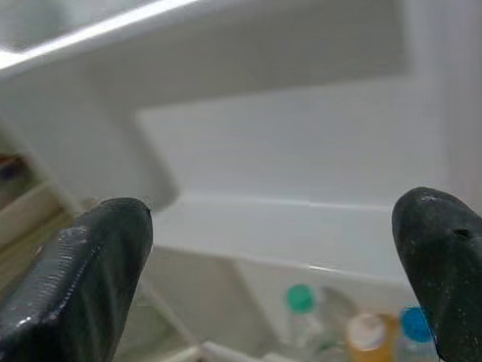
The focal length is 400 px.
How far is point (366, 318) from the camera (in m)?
0.437
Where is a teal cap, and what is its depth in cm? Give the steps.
Location: (300, 298)
Edge pixels: (299, 284), (299, 313)
Apparent span = 313 - 284 = 29 px
Actual span ≈ 3.3 cm
Distance = focal length * actual span / apparent span = 400 * 3.3 / 29 = 45.5 cm
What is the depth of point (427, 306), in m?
0.087
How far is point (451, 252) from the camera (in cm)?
7.5
